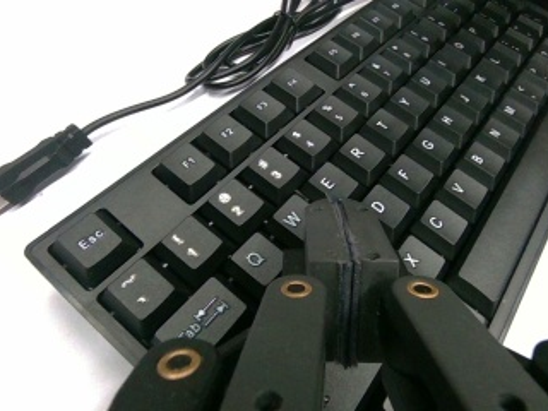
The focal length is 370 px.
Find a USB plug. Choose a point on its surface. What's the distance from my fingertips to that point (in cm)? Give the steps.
Where the fingertips would meet: at (334, 230), depth ≈ 11.4 cm
USB plug: at (36, 168), depth ≈ 13.2 cm
Ahead = object depth - fingertip depth = 13.2 - 11.4 = 1.8 cm
Right of the fingertips ≈ -10.5 cm
Down from the fingertips ≈ -2.1 cm
Total distance = √(ahead² + right² + down²) = √(1.8² + (-10.5)² + (-2.1)²) = 10.9 cm
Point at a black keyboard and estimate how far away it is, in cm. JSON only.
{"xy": [425, 117], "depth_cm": 16.0}
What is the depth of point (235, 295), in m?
0.107
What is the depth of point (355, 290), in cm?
7.7
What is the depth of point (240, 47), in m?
0.182
